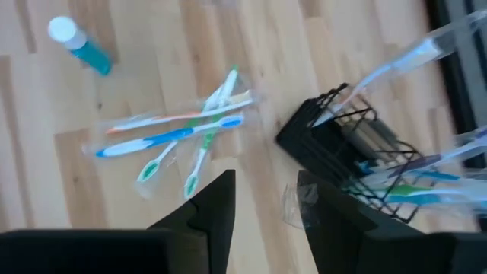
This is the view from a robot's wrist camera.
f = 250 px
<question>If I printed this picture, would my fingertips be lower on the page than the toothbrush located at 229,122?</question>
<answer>yes</answer>
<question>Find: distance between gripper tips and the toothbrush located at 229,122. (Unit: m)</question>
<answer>0.215</answer>
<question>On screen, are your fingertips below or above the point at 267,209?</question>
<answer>above</answer>
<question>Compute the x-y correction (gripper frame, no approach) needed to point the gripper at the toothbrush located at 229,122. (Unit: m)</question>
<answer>0.029 to the left; 0.037 down</answer>
